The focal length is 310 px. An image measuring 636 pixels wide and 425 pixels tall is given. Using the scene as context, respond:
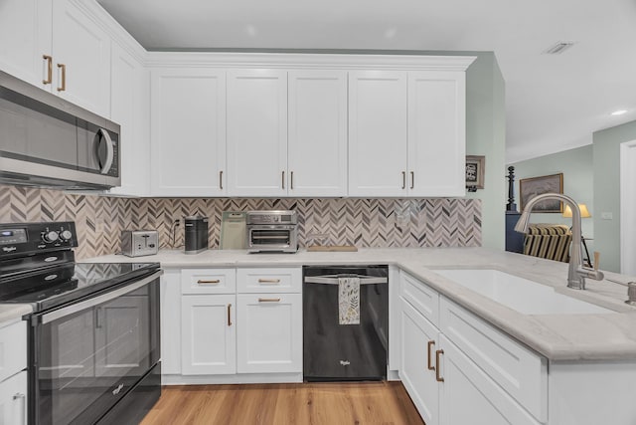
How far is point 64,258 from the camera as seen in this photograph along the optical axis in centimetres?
167

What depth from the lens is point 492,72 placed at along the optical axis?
268 centimetres

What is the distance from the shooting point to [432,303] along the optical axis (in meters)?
1.46

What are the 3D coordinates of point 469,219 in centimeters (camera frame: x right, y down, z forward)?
(132, 6, 268)

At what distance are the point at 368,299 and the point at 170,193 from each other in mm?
1607

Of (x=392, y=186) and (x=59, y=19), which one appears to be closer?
(x=59, y=19)

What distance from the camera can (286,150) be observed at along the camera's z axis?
2.28 m

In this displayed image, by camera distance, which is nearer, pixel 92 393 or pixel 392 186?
pixel 92 393

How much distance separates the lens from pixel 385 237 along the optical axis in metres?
2.65

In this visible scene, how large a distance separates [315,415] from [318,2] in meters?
2.56

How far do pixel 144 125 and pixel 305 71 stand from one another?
1239 millimetres

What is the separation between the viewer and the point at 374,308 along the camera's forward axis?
2029 millimetres

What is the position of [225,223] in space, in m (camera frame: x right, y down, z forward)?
(-0.78, 0.09, 2.56)

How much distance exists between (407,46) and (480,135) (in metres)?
0.99

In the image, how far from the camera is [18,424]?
1.01 metres

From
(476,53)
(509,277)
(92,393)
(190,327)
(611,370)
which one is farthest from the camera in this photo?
(476,53)

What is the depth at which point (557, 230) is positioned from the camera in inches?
163

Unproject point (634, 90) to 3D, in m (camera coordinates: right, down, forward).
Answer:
(3.69, -1.42, 3.58)

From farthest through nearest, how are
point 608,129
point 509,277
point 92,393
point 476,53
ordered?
point 608,129, point 476,53, point 509,277, point 92,393

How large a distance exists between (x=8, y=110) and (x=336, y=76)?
184cm

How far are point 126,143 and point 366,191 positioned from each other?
5.52 feet

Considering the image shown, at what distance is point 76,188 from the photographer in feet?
5.61

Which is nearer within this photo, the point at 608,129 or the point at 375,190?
the point at 375,190
